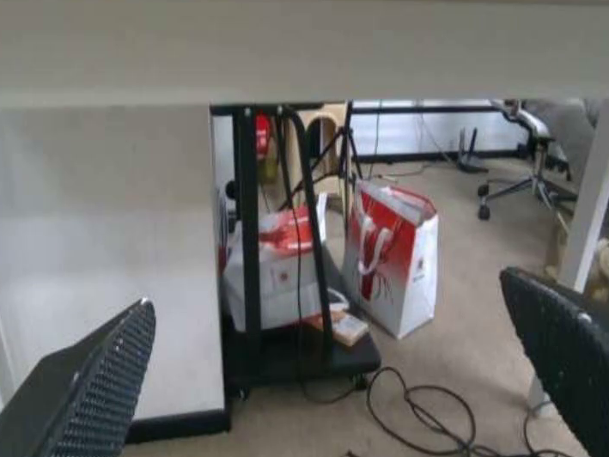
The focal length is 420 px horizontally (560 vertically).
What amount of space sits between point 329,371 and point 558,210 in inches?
42.85

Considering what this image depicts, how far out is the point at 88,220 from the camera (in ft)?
2.597

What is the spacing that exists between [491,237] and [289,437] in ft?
4.738

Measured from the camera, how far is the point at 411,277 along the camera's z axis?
49.79 inches

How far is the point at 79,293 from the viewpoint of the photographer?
826mm

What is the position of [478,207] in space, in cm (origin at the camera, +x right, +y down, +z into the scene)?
(97.2, -8.5, 236.7)

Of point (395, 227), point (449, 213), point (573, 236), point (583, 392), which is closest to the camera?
point (583, 392)

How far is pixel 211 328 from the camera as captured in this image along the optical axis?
0.906 m

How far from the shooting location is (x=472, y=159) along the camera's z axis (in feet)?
10.384

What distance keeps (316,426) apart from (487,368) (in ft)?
1.817

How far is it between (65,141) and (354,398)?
805 millimetres

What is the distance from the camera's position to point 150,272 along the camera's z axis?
844 mm

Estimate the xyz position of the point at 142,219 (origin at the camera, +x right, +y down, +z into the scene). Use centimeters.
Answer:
(-32.0, -1.3, 81.2)

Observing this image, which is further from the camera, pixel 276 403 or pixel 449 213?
pixel 449 213

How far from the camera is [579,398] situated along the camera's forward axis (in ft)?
0.284

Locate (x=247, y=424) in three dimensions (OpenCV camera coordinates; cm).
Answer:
(-13.8, 36.2, 99.9)

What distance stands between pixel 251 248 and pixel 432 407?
0.562 m

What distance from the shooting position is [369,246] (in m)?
1.344

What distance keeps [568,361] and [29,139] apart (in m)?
0.861

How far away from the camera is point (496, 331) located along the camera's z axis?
4.498 ft

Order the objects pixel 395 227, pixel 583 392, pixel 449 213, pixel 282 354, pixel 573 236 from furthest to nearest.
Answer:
pixel 449 213, pixel 395 227, pixel 282 354, pixel 573 236, pixel 583 392

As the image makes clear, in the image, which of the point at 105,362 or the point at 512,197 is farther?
the point at 512,197

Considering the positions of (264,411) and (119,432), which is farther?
(264,411)
